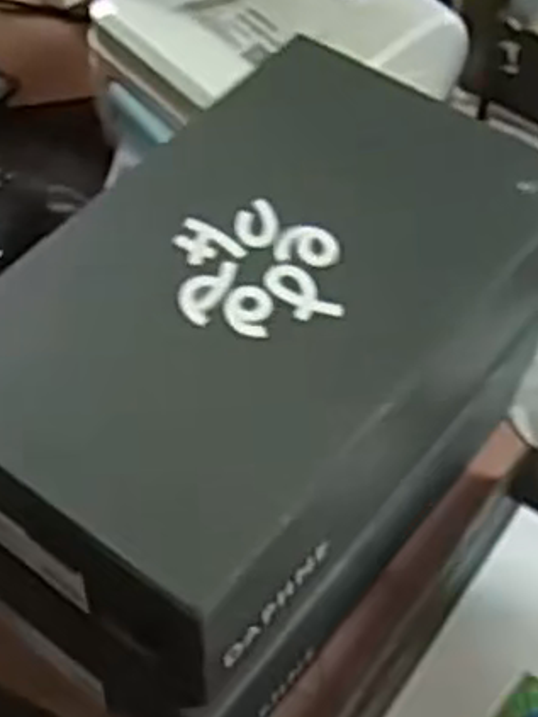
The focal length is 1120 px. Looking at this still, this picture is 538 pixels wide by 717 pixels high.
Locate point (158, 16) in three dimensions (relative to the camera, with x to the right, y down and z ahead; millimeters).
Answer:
(-69, -212, 712)

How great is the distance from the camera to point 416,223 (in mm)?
547

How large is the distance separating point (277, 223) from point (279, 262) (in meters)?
0.025

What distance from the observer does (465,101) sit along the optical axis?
0.801 m

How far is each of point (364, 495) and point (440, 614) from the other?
0.354 ft

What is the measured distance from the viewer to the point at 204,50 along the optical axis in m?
0.704

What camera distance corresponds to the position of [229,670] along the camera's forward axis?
473 millimetres

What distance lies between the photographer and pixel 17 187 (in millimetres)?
755

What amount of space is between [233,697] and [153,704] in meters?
0.047

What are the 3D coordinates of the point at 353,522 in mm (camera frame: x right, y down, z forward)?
(40, 77, 527)

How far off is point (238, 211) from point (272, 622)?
0.624 feet

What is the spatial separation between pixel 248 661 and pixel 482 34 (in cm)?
50.7

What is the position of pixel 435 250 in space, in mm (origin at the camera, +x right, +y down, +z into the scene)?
(79, -51, 547)

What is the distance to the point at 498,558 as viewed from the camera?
645 millimetres

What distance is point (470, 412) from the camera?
1.951 ft

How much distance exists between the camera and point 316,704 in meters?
0.583

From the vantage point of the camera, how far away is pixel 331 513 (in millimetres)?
502
